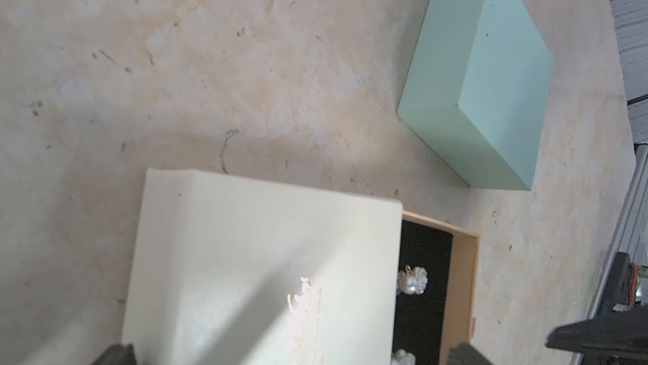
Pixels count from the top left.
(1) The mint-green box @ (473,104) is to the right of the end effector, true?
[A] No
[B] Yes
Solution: B
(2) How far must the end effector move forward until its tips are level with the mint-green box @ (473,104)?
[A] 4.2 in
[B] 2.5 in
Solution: A
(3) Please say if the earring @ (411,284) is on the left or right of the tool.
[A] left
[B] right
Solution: B
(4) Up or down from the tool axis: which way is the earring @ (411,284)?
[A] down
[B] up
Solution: A
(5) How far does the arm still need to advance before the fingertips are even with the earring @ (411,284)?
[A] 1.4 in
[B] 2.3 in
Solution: B
